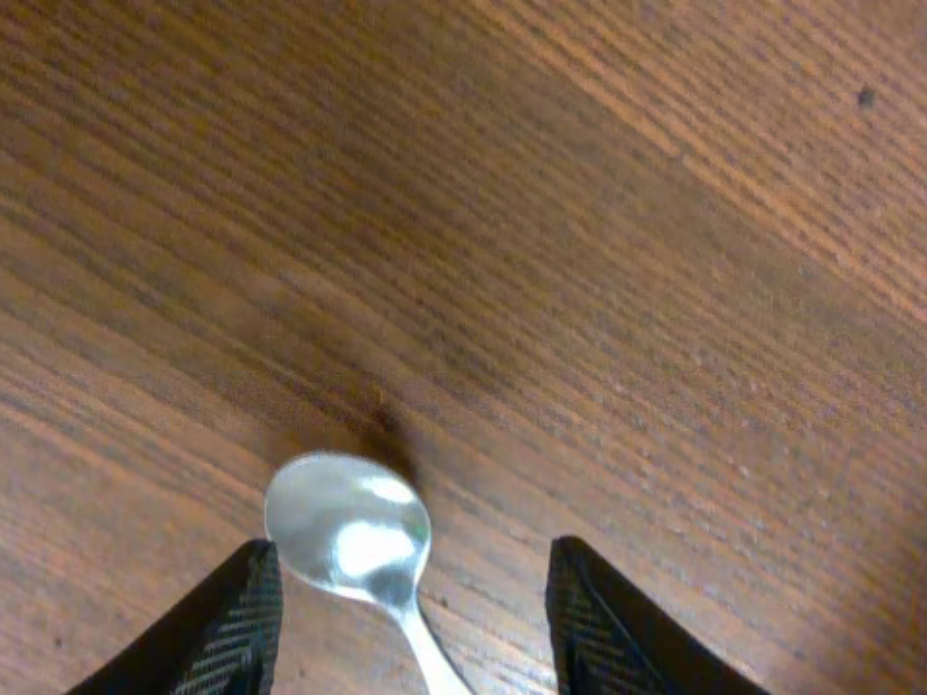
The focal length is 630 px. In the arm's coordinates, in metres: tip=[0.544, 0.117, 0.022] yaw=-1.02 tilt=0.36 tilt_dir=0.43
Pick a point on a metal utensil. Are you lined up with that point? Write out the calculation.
Metal utensil: at (346, 510)
Spot straight below the gripper: (409, 518)
Gap right in the image ≈ -0.011 m
Gap up in the image ≈ 0.002 m
Image right, in the arm's axes = (cos(yaw), sin(yaw)) = (cos(-1.02), sin(-1.02)) = (0.523, -0.852)
Image up, in the arm's axes = (-sin(yaw), cos(yaw)) = (0.852, 0.523)
Move = gap right * image right + gap up * image up = -0.011 * (0.523, -0.852) + 0.002 * (0.852, 0.523) = (-0.004, 0.010) m
Target = tip + move = (0.544, 0.117) + (-0.004, 0.010) = (0.540, 0.127) m
Distance to move = sqrt((-0.004)^2 + 0.010^2) = 0.011 m
Lined up (within 0.02 m)? 0.011 < 0.02, so yes
